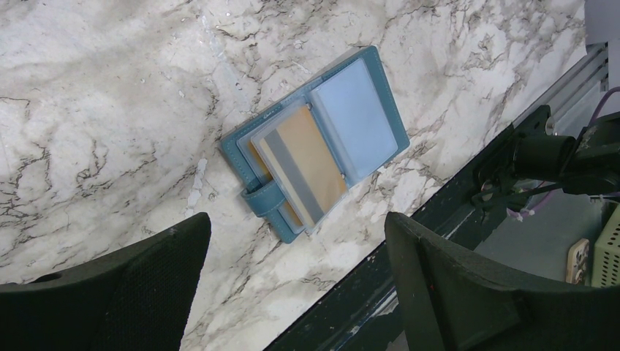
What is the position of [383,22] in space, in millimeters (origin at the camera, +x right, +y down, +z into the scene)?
(65, -145, 291)

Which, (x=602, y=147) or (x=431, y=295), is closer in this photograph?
(x=431, y=295)

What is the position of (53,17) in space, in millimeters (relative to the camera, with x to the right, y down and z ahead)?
(-141, -88, 170)

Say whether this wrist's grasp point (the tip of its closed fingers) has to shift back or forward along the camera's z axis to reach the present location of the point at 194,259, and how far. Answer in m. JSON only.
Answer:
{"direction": "back", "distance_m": 0.022}

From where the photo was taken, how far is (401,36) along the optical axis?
0.306m

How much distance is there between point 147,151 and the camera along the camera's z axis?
0.673 ft

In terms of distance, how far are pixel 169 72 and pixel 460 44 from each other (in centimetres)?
31.1

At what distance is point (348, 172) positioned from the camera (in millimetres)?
284

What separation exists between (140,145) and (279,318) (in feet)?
0.613

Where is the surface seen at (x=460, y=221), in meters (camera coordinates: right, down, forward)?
(0.192, 0.055, 0.411)

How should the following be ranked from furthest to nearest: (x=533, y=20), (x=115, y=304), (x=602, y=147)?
(x=533, y=20) > (x=602, y=147) > (x=115, y=304)

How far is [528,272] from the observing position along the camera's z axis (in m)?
0.554

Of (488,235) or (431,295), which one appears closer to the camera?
(431,295)

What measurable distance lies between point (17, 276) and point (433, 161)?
0.368 m

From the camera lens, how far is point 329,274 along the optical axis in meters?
0.308

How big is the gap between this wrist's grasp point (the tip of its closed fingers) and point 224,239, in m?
0.116

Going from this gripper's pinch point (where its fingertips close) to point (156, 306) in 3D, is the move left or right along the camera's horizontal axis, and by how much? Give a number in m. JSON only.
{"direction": "left", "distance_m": 0.041}

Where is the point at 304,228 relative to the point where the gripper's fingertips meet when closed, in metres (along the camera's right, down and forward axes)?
(0.000, 0.023, 0.122)

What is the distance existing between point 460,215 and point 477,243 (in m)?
0.066

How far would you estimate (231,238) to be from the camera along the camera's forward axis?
0.247 metres

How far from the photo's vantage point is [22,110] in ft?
0.555

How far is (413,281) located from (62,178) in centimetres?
19.9

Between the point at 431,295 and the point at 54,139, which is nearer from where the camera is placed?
the point at 431,295

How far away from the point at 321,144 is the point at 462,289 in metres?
0.197

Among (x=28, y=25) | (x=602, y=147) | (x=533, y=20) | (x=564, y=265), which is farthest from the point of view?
(x=564, y=265)

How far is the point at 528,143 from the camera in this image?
421mm

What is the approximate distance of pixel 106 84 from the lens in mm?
187
